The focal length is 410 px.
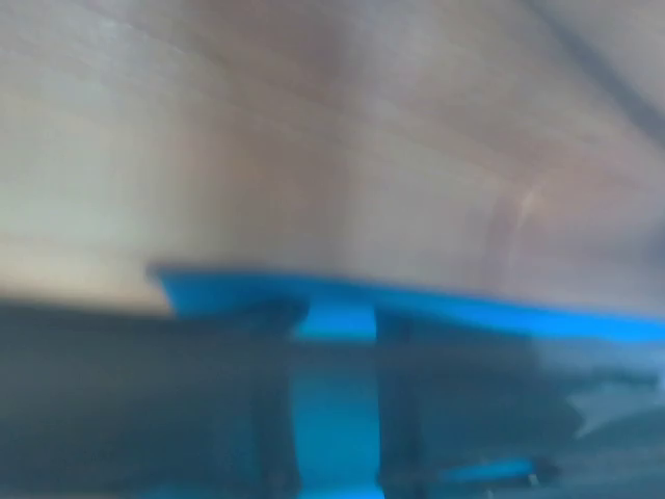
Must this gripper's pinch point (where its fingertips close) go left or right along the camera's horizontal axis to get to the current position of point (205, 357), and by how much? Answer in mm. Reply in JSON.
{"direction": "left", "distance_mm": 39}

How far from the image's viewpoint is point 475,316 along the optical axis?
6.07 inches

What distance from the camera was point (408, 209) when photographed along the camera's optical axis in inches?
4.92

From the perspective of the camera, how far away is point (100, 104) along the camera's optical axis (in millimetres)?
85

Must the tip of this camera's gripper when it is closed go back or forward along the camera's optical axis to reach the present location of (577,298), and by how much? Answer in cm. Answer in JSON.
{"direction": "forward", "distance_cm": 2.2}

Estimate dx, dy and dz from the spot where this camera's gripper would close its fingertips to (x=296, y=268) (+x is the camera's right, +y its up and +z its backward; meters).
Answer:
(-0.013, 0.015, 0.013)

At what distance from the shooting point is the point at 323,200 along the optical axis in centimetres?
11.6

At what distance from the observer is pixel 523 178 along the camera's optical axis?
4.87 inches

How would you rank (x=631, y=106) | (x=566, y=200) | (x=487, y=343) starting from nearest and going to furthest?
(x=631, y=106), (x=566, y=200), (x=487, y=343)

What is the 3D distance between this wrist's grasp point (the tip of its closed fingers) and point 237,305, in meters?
0.040

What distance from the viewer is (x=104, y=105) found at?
8.6cm

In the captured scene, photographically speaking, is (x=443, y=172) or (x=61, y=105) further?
(x=443, y=172)

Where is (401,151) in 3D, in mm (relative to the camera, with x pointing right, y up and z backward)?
(17, 27, -108)

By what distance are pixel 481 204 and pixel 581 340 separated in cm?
9.0

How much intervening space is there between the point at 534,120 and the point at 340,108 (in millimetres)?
54

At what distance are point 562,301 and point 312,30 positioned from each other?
14.7 centimetres

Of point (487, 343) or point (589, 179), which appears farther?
point (487, 343)

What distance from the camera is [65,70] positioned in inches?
3.13

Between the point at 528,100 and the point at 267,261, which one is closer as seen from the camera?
the point at 528,100

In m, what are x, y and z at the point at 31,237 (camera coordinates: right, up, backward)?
(-0.083, 0.004, -0.108)

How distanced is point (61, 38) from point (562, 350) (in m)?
0.191

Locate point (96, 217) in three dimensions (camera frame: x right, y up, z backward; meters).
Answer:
(-0.065, 0.009, -0.107)

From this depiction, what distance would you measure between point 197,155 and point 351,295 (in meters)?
0.066

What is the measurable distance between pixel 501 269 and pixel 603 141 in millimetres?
56

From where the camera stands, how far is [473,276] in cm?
15.6

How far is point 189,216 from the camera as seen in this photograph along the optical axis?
11.2 centimetres

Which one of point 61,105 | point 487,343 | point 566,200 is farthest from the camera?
point 487,343
